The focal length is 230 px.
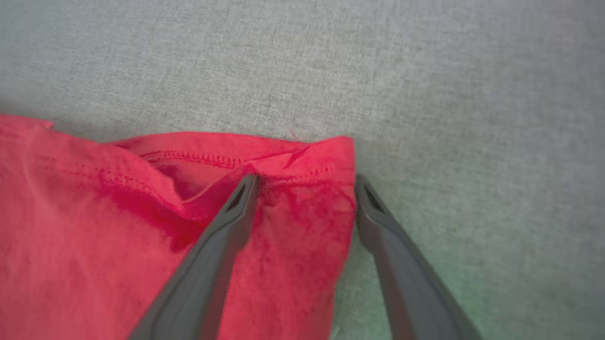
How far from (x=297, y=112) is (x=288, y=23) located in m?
0.047

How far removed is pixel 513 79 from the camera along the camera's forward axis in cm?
9.1

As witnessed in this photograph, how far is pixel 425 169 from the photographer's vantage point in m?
0.093

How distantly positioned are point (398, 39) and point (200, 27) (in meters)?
0.100

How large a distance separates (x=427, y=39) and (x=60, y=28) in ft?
0.721

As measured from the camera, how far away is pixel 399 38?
10.1 cm

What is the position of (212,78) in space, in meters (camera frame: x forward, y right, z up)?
(0.115, -0.045, 0.045)

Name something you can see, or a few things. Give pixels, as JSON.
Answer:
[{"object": "garment", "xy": [94, 227]}]

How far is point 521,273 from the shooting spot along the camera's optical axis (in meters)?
0.083

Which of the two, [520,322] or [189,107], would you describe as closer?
[520,322]

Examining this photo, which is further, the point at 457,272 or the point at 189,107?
the point at 189,107

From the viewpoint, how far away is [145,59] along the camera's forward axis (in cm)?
12.5

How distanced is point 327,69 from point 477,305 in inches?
4.52

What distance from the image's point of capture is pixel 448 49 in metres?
0.097

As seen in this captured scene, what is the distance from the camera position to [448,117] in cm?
9.4

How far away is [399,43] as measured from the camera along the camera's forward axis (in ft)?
0.331

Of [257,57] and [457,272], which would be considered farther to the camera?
[257,57]

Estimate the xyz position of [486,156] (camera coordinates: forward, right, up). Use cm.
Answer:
(9.0, 7.4, 0.4)
